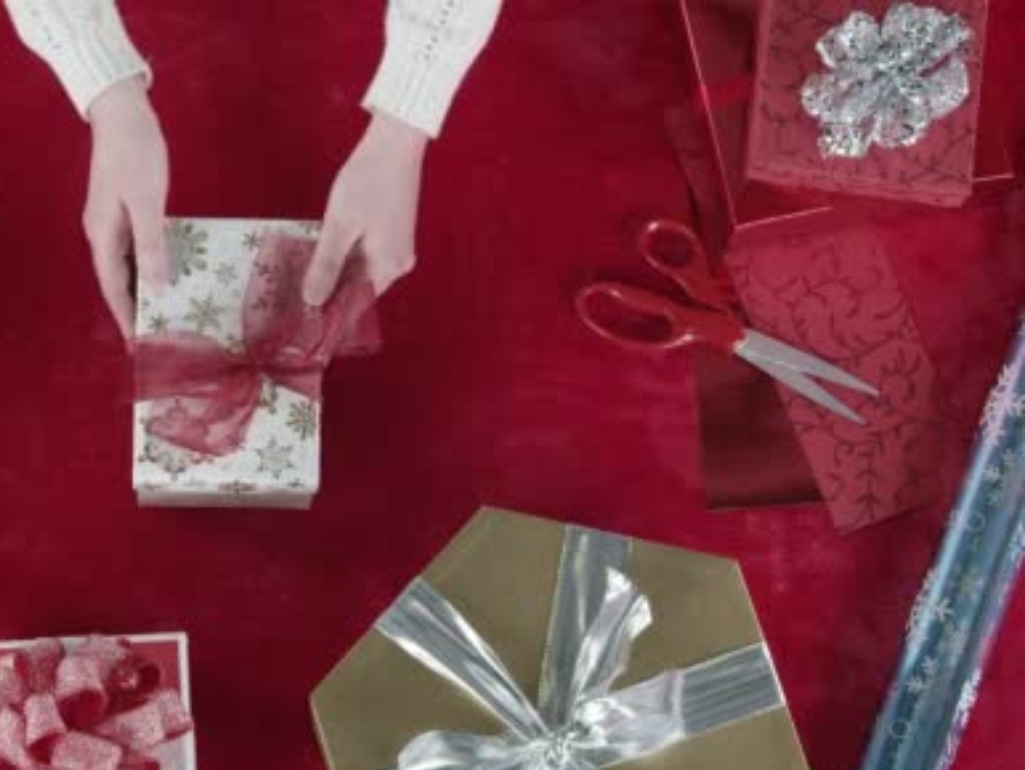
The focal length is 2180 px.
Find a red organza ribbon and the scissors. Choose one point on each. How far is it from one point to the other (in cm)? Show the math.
Red organza ribbon: at (266, 351), depth ~ 131.6 cm
Scissors: at (707, 317), depth ~ 141.3 cm
Gap across the image ~ 29.0 cm
Depth gap = 141.3 - 131.6 = 9.7 cm
Straight-line distance = sqrt(gap across the image**2 + depth gap**2) = sqrt(29.0**2 + 9.7**2) = 30.6 cm
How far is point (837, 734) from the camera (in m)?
1.397
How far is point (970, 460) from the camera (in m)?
1.401
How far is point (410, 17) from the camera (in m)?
1.281
